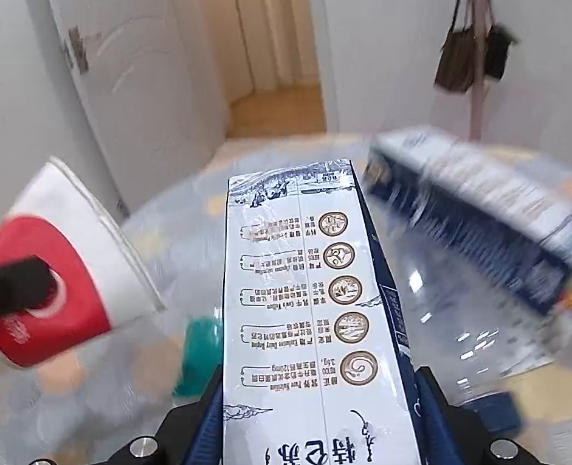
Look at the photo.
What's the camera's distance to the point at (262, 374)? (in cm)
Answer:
Somewhere near 9.7 cm.
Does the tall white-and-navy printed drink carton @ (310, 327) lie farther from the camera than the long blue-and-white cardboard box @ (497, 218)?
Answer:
Nope.
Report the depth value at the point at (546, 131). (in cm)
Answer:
The point at (546, 131) sits about 138.8 cm away.
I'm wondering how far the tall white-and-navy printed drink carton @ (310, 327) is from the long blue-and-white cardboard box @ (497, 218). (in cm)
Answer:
I get 10.6 cm.
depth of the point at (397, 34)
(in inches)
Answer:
56.5 in.
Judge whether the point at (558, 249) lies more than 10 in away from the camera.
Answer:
Nope.
